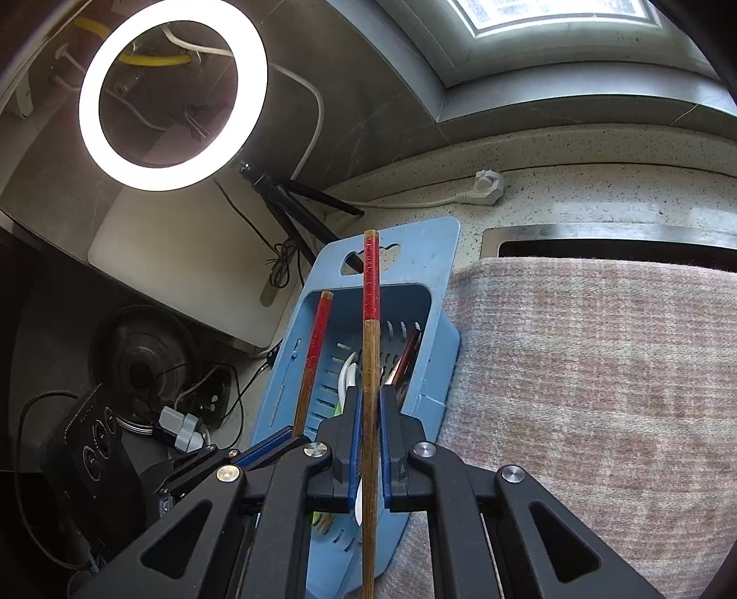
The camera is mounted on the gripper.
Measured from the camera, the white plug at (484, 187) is 11.0 inches away.
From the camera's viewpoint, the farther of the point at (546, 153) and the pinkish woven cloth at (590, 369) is the point at (546, 153).
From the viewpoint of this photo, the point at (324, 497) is 2.6 inches away.
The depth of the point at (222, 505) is 2.1 inches.
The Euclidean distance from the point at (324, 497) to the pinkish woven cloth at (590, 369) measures 7.1 inches.
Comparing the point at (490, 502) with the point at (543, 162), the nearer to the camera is the point at (490, 502).
